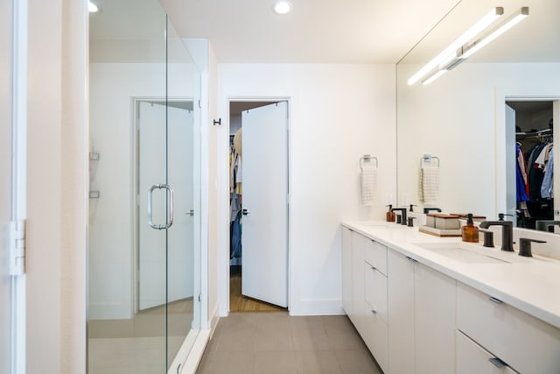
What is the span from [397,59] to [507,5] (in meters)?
1.09

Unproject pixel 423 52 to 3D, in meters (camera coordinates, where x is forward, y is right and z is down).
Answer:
(2.17, 1.22, -1.14)

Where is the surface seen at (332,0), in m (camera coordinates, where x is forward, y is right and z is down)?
(1.69, 0.34, -1.23)

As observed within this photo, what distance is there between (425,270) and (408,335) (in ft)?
1.27

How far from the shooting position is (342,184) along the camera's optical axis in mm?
2549

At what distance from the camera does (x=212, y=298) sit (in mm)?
2242

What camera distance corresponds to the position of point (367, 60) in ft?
8.20

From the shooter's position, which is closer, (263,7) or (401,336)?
(401,336)

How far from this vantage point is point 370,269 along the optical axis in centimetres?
180

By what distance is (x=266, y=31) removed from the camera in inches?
80.4

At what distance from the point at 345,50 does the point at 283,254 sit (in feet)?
6.65

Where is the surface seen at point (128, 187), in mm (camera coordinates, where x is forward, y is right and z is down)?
(1166, -691, 4)

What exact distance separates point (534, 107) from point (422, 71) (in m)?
0.93

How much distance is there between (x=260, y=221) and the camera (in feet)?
9.12

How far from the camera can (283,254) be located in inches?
104

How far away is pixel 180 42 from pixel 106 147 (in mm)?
1171

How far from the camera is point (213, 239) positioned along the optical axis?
7.63 ft

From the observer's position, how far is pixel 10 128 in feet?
1.94

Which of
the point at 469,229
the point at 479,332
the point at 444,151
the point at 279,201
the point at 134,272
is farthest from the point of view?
the point at 279,201

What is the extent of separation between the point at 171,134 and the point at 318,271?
181 cm

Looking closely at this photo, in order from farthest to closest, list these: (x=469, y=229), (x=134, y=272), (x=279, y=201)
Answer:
(x=279, y=201), (x=469, y=229), (x=134, y=272)

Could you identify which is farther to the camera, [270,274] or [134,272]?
[270,274]

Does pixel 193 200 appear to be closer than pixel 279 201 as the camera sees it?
Yes
